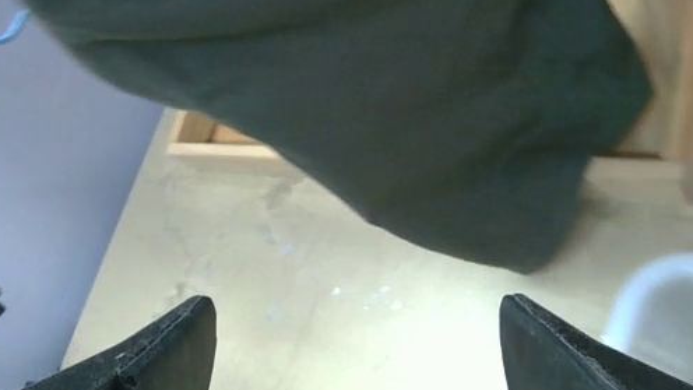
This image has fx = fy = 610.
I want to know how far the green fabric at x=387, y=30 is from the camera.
0.339 meters
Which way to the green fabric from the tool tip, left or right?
right
